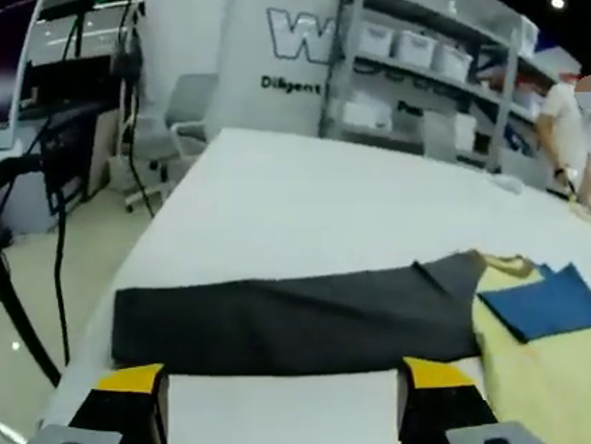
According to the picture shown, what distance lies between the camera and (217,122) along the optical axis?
2.50 meters

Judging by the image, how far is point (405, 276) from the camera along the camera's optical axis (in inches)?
12.37

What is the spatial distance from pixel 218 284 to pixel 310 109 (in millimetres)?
2518

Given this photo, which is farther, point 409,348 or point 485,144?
point 485,144

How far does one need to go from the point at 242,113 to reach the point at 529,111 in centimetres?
271.1

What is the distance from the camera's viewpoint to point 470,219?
1.767 ft

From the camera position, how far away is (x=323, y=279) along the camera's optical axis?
0.957ft

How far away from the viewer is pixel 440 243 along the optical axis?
0.42m

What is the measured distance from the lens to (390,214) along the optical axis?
0.49m

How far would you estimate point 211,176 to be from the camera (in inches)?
20.70

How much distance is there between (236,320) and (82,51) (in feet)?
11.76

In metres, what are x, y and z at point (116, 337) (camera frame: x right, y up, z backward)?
(-0.131, -0.084, -0.181)

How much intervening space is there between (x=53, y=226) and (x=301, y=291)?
197.5 cm

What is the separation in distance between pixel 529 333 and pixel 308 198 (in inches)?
15.00

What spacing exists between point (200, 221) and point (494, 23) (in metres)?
3.42

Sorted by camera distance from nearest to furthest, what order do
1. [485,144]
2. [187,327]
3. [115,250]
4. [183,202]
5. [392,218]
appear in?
[187,327]
[183,202]
[392,218]
[115,250]
[485,144]

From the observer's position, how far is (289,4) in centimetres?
209.8

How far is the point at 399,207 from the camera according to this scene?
52.7 cm

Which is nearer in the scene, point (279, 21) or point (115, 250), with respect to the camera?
point (115, 250)

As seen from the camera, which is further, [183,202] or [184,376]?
[183,202]

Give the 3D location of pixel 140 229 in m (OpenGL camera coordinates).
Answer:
(-0.976, -0.045, -1.724)

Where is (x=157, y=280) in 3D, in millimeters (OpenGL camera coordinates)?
(-127, -54, -253)

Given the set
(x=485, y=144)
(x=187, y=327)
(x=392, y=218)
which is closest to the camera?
(x=187, y=327)
